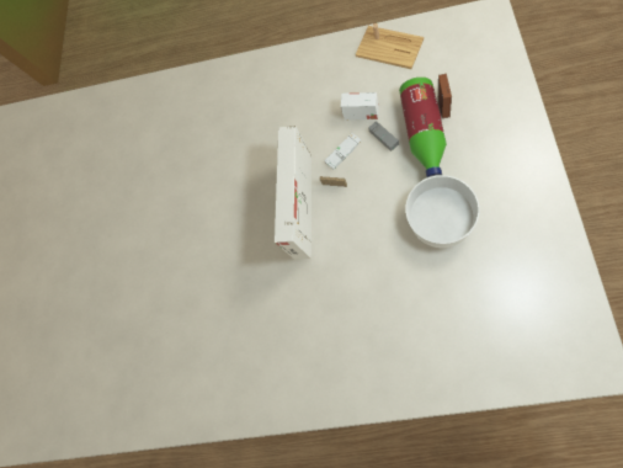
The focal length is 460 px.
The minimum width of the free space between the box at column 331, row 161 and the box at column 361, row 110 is 1.4 inches.
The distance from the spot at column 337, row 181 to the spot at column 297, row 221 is 5.5 inches.
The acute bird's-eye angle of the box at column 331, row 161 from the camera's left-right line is 45°.
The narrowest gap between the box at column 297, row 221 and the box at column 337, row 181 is 0.9 inches.
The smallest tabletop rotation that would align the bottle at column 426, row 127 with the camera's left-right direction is 84°.
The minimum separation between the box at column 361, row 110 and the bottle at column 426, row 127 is 1.8 inches.
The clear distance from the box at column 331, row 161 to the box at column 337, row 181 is 1.1 inches.
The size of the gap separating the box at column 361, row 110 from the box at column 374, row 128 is 0.5 inches.
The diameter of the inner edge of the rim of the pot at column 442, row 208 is 4.9 inches.
